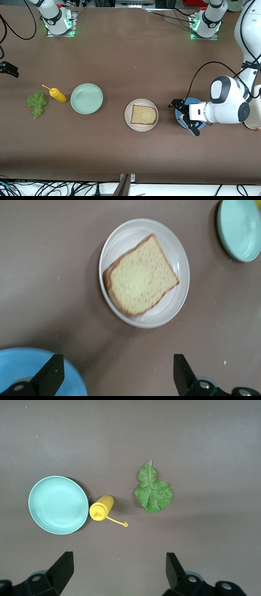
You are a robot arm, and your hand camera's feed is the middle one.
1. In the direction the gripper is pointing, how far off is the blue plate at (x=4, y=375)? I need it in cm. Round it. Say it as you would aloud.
seven centimetres
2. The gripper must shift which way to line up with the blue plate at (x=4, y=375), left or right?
left
